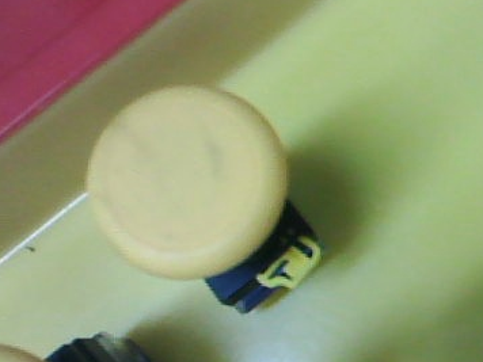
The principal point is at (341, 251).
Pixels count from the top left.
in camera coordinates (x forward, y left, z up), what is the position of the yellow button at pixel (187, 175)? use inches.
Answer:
(5.0, 1.1, 0.6)
